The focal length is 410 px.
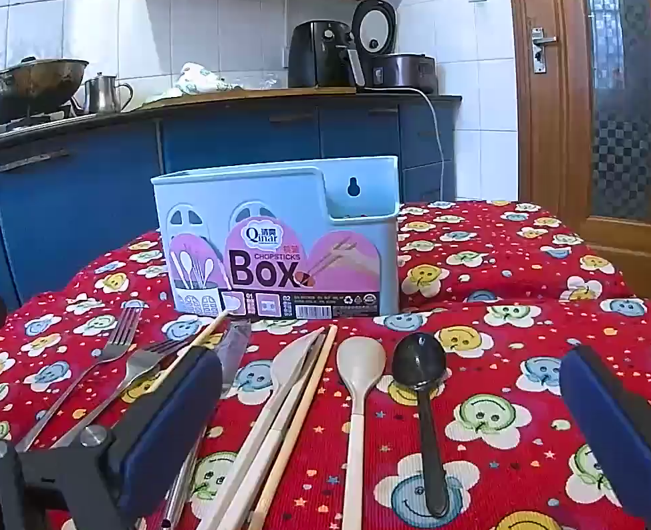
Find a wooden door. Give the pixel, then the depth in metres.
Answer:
[615, 55], 1.028 metres

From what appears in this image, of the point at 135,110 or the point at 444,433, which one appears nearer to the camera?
the point at 444,433

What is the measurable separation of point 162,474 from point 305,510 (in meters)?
0.084

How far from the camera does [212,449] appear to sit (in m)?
0.174

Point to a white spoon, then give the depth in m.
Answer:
(358,410), 0.186 m

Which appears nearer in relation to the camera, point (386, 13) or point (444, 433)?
point (444, 433)

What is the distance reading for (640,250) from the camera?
1187 millimetres

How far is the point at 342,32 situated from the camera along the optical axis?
1300 millimetres

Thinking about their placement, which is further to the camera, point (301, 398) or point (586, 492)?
point (301, 398)

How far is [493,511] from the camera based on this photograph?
0.396 ft

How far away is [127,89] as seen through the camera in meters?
1.080

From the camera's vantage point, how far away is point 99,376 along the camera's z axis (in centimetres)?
24.1

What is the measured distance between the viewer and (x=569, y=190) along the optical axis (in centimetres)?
132.5

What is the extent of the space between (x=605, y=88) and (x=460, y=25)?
66.0cm

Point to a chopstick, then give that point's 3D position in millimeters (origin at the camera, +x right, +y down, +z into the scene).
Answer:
[288, 450], at (-18, 81, 166)

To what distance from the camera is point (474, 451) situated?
0.152 meters

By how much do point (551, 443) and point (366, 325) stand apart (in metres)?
0.151

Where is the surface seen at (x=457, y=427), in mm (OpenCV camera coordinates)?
(57, 75, 169)

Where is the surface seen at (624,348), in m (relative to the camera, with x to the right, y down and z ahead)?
(0.174, 0.054, 0.192)

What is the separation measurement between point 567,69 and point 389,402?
1.497m

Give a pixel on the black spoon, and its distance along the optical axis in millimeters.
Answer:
(425, 397), 185 millimeters
